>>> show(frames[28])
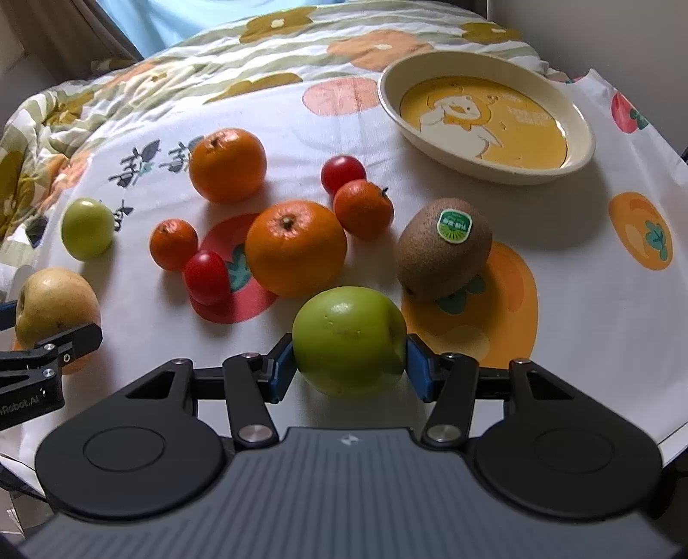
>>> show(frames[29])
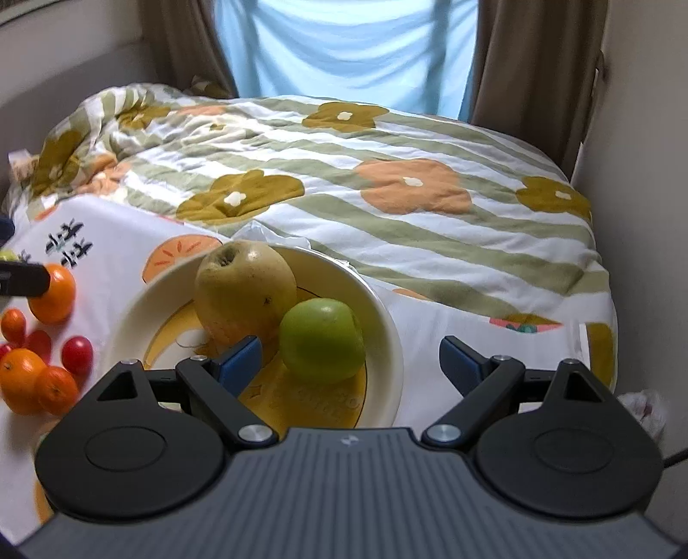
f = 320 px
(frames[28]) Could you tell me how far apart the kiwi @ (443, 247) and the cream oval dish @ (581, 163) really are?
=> about 5.6 inches
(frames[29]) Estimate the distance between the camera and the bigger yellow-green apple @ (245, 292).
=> about 7.3 inches
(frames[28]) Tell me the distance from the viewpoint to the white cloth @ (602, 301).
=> about 6.7 inches
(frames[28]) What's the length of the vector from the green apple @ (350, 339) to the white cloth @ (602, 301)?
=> about 7.3 inches
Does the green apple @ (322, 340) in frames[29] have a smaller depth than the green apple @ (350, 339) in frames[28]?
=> no
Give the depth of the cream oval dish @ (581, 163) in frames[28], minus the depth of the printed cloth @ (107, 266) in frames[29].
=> -3.6 inches
